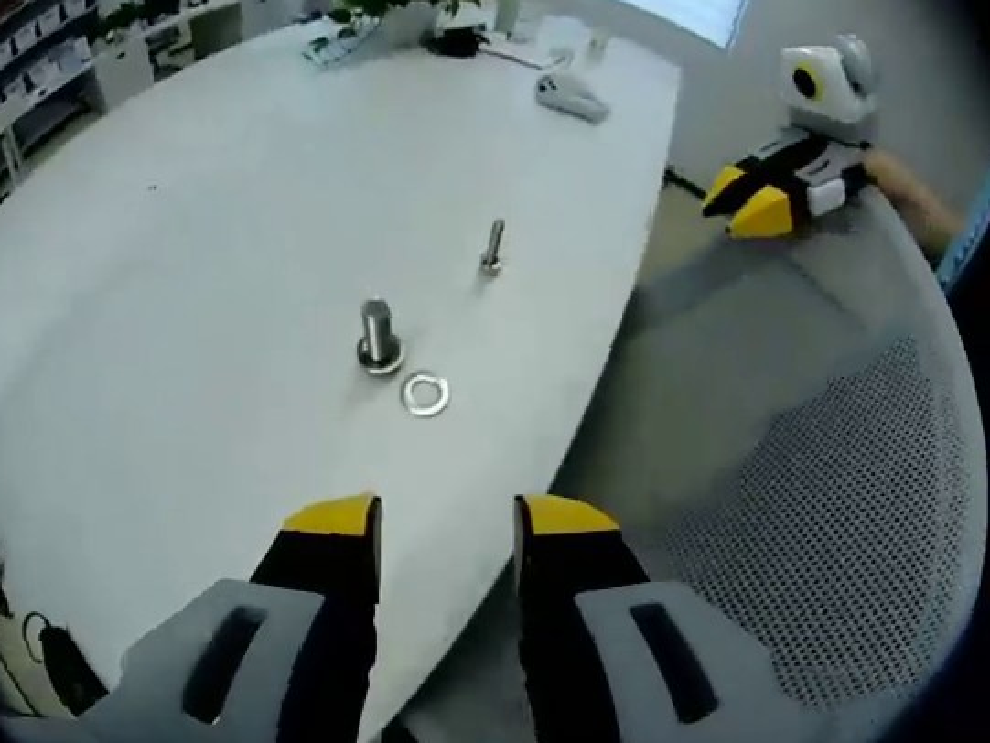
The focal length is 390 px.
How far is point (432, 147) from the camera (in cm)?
47.9
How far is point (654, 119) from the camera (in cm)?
66.6
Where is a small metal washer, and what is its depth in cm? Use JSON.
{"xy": [423, 377], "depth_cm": 29.5}
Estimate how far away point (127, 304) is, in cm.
30.6
